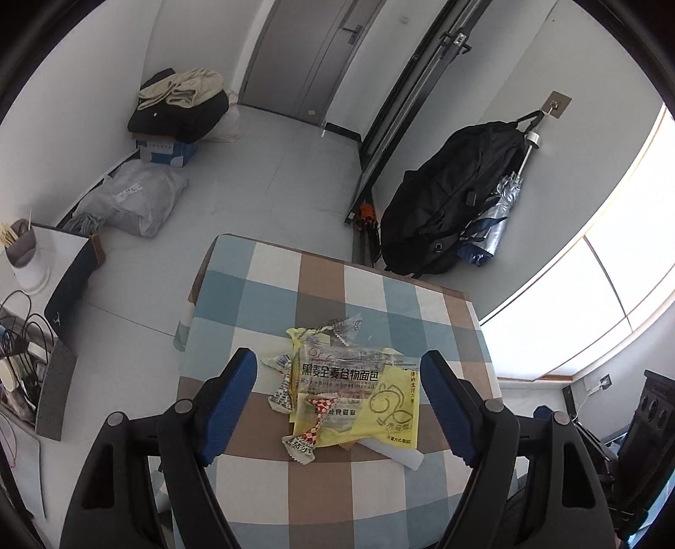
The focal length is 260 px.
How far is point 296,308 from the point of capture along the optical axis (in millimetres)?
297

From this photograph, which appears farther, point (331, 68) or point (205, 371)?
point (331, 68)

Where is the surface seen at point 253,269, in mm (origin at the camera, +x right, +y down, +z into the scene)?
(-100, -23, 302)

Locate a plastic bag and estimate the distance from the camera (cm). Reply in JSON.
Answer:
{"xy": [131, 199], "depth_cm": 61.5}

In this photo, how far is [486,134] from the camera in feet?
1.351

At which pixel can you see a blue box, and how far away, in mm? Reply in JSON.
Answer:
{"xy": [173, 154], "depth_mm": 931}

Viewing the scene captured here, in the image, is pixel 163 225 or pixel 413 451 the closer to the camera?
pixel 413 451

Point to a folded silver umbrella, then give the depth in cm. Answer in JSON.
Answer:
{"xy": [494, 211], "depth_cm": 43.6}

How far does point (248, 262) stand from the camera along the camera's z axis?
306 millimetres

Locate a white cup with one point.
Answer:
[33,264]

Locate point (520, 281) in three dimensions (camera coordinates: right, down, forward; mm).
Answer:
(358, -15, 416)

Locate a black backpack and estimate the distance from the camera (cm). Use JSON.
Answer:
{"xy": [447, 203], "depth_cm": 49.4}

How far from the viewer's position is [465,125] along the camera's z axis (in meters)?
0.662

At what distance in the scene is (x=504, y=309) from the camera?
474mm

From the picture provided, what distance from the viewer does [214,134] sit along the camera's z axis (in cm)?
116.5

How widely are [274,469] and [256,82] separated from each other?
2.601 m

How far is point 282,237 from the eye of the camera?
994 mm

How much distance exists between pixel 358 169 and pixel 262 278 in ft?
5.512

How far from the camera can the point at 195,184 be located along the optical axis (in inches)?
38.10

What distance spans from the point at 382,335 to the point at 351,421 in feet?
0.426

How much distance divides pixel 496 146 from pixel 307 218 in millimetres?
862

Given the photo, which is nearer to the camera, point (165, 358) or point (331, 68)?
point (165, 358)

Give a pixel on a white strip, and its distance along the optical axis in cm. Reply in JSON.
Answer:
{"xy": [397, 454], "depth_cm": 22.4}
